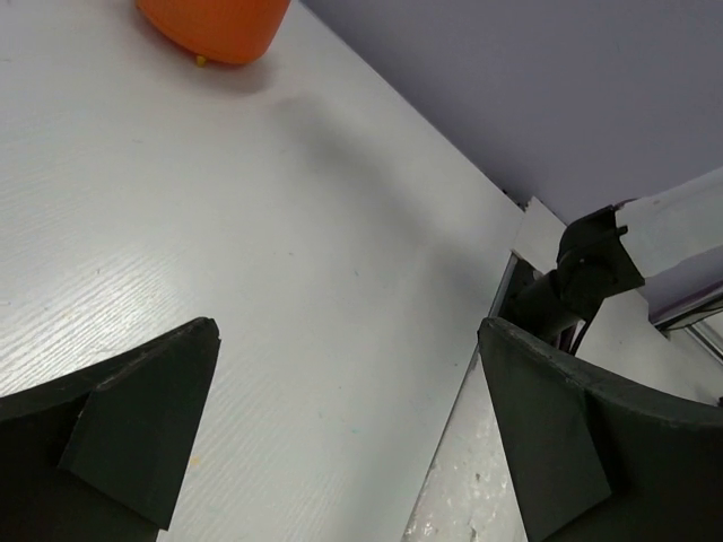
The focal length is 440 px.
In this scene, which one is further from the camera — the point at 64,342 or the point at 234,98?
the point at 234,98

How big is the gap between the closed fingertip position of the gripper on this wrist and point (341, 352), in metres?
0.21

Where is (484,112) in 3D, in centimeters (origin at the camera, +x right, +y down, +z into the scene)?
(19.1, -26.4, 70.3)

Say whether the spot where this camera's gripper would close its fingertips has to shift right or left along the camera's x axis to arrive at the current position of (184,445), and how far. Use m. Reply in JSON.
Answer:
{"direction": "left", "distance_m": 0.045}

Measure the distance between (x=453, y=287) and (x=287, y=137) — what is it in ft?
0.79

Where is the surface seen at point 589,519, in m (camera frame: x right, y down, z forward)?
(0.041, 0.044, 0.080)

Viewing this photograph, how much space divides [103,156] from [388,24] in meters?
0.53

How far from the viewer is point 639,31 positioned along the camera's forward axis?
568 millimetres

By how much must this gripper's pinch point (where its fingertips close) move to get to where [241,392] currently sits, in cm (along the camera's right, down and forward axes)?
(-7.6, 6.0, 14.2)

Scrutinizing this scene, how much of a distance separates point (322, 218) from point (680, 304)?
24.19 inches

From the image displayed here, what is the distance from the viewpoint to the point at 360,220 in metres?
0.46

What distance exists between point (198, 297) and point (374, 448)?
0.17 m

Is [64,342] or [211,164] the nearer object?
[64,342]

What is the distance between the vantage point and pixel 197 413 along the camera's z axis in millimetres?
132

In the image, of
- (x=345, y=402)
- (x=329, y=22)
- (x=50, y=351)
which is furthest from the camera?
(x=329, y=22)

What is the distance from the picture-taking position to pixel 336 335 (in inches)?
14.18

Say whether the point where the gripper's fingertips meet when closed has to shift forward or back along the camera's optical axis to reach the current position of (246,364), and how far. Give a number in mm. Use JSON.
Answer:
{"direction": "forward", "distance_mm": 156}

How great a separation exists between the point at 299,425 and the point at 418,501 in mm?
105

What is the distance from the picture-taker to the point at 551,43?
61.7 cm

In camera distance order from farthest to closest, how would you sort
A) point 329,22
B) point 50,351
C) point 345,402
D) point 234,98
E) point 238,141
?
point 329,22 → point 234,98 → point 238,141 → point 345,402 → point 50,351

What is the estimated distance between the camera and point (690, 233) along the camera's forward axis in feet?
1.23

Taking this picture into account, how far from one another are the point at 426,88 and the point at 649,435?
742 millimetres

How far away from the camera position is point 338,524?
0.914ft

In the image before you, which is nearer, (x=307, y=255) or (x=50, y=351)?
(x=50, y=351)

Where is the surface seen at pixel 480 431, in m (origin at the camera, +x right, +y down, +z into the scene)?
(0.102, 0.136, 0.387)

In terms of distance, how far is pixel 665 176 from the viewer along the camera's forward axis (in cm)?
64.3

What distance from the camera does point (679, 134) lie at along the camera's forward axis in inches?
23.96
